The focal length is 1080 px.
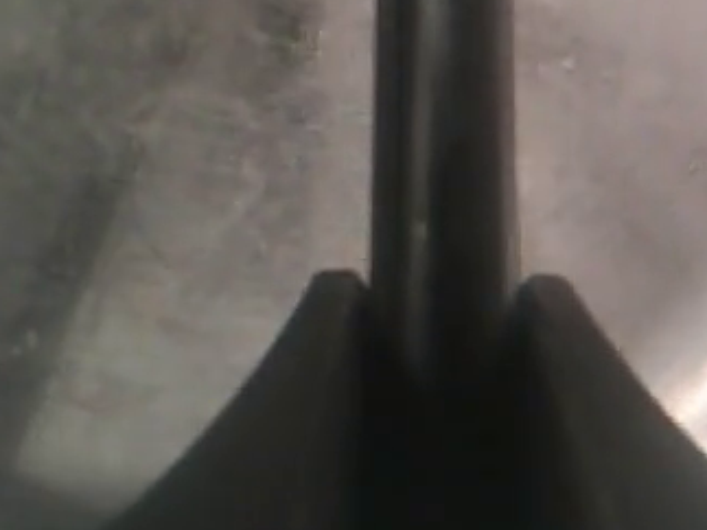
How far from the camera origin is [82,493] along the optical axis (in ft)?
0.54

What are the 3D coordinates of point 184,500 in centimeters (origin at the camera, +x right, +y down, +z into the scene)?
(-1.3, 1.8, 8.8)

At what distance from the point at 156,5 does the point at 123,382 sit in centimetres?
5.4

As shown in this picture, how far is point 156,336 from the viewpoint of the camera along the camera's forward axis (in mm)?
160

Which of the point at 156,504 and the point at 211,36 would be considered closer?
the point at 156,504

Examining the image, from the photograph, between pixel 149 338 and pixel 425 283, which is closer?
pixel 425 283

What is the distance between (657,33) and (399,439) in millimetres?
93

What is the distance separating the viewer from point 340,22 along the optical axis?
6.08 inches

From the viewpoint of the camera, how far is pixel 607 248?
176 mm

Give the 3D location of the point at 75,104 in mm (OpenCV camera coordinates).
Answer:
(-38, -22, 150)

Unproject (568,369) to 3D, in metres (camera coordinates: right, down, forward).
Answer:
(0.020, 0.010, 0.101)

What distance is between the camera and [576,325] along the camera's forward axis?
0.11 meters

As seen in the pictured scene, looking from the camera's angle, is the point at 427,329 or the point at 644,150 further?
the point at 644,150

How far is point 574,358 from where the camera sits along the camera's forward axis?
10.5cm

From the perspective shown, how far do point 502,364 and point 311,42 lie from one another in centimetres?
6.7

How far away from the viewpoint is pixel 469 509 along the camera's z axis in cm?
10.5

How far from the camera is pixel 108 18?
0.15 metres

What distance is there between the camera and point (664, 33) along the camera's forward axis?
169 mm

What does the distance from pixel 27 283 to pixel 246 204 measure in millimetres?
31
